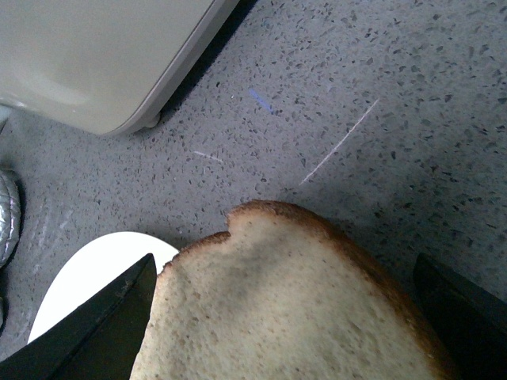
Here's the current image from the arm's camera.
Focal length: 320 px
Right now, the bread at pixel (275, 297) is 0.010m from the gripper tips.
